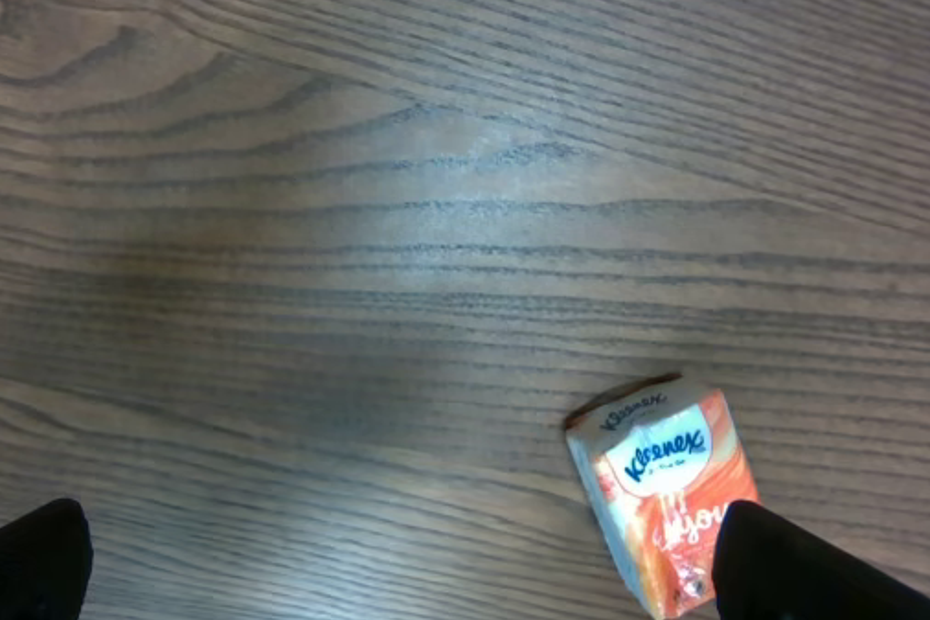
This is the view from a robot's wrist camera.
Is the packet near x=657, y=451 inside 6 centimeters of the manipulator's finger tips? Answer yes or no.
No.
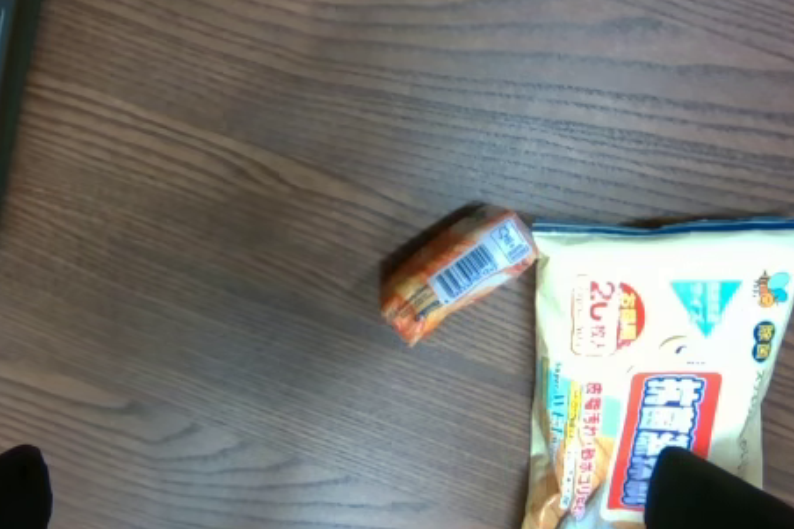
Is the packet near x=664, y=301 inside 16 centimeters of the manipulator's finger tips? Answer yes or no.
No.
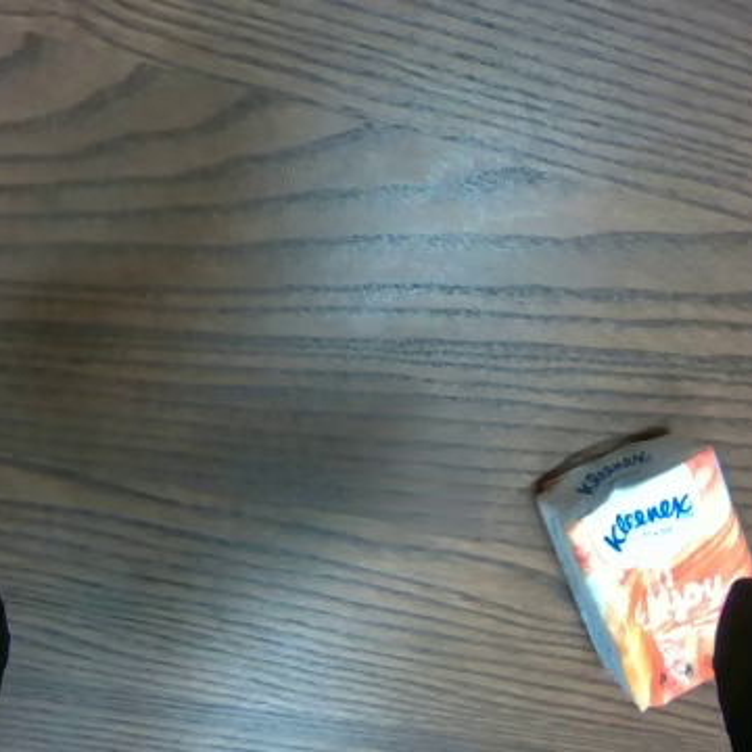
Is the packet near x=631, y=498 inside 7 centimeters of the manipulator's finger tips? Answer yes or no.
No.
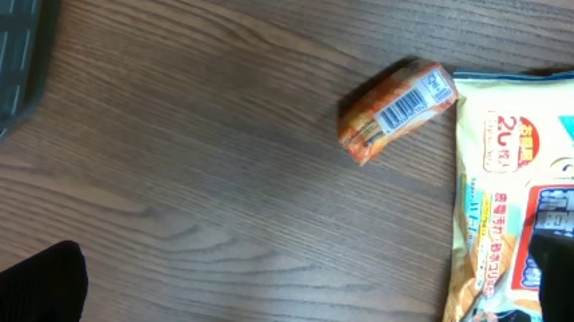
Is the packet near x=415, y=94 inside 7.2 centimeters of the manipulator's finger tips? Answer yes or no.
No.
